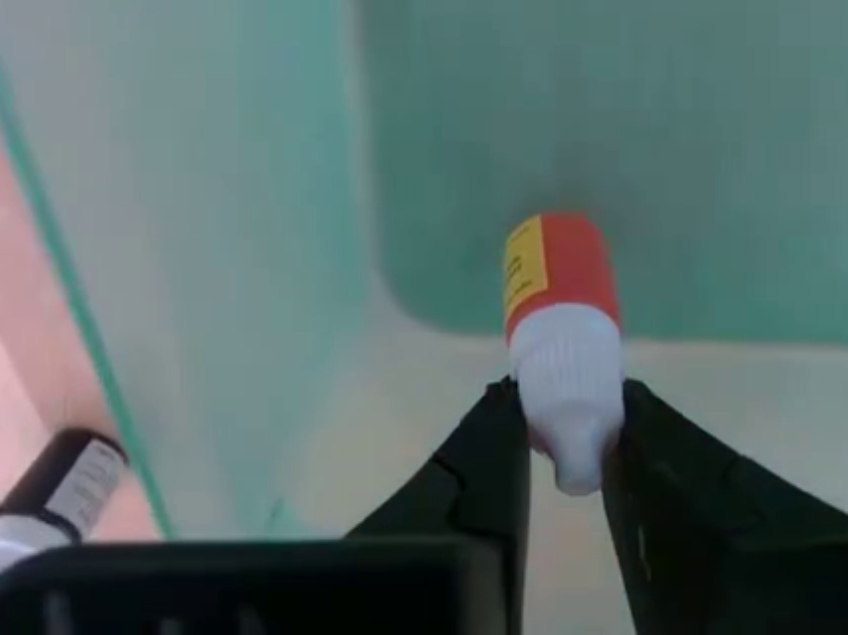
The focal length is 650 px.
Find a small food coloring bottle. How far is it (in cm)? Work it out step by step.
Position in the image: (558, 297)
Edge pixels: (512, 359), (621, 349)
Span in the image = sqrt((621 - 512)^2 + (359 - 349)^2) = 109 px
Physical span: about 1.6 cm
Distance from the camera = focal length * physical span / span in the image = 650 * 1.6 / 109 = 9.5 cm
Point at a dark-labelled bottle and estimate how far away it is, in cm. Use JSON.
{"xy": [44, 512], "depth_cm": 14.0}
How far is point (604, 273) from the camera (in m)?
0.105
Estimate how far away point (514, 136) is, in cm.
11.4
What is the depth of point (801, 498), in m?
0.064
